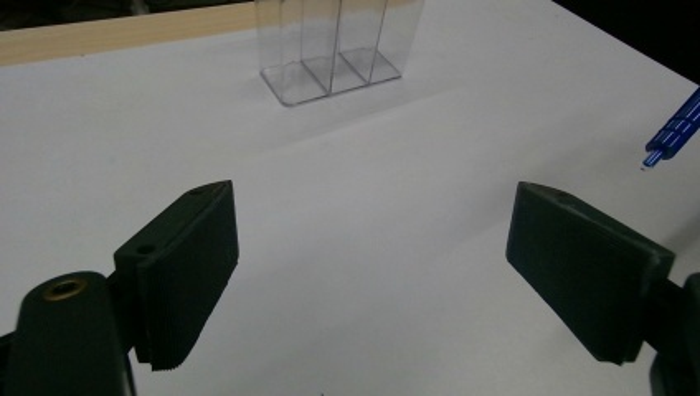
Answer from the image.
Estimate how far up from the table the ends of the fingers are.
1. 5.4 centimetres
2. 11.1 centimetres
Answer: 2
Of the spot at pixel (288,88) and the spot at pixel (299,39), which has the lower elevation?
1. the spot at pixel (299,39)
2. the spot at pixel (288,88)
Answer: 2
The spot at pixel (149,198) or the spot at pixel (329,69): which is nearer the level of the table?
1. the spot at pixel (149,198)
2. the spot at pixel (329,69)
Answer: 1
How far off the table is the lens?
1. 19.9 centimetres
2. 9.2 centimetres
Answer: 1
